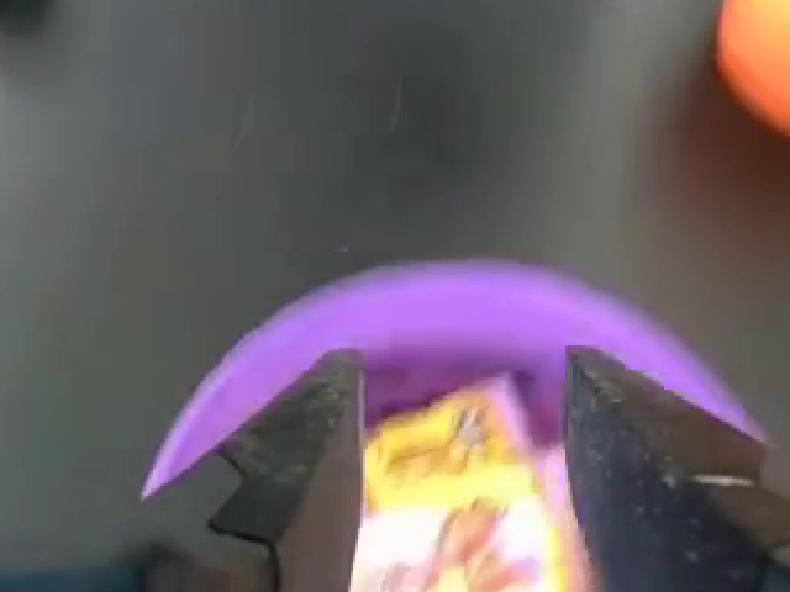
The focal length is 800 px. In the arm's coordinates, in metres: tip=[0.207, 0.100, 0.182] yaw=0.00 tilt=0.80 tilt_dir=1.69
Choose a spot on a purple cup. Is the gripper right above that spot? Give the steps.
Purple cup: pixel (445, 321)
Spot straight below the gripper: (479, 498)
Offset right in the image ≈ -0.006 m
Offset up in the image ≈ 0.041 m
Image right, in the arm's axes = (cos(yaw), sin(yaw)) = (cos(0.00), sin(0.00)) = (1.000, 0.000)
Image up, in the arm's axes = (-sin(yaw), cos(yaw)) = (0.000, 1.000)
Move = offset right * image right + offset up * image up = -0.006 * (1.000, 0.000) + 0.041 * (0.000, 1.000) = (-0.006, 0.041) m
Target = tip + move = (0.207, 0.100) + (-0.006, 0.041) = (0.201, 0.141) m
Length of the move = sqrt((-0.006)^2 + 0.041^2) = 0.041 m
Lined up (within 0.02 m)? 0.041 >= 0.02, so no
